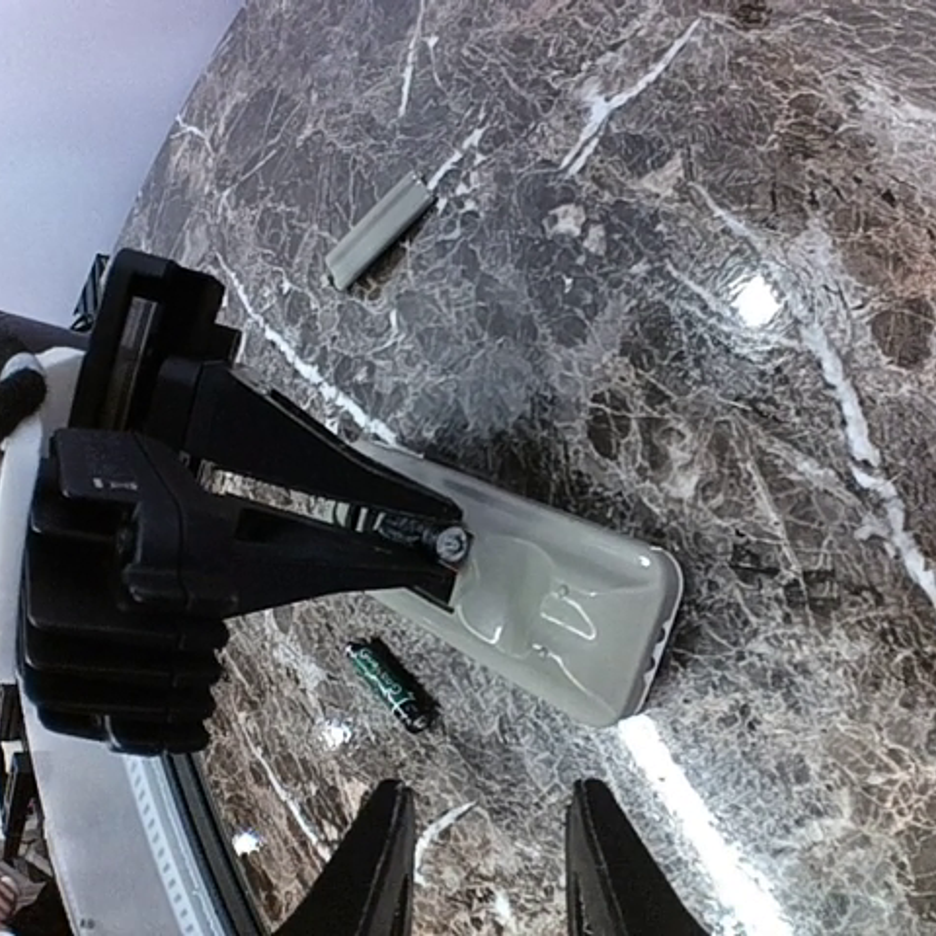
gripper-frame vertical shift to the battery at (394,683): down 2.9 in
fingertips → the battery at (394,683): 5.2 in
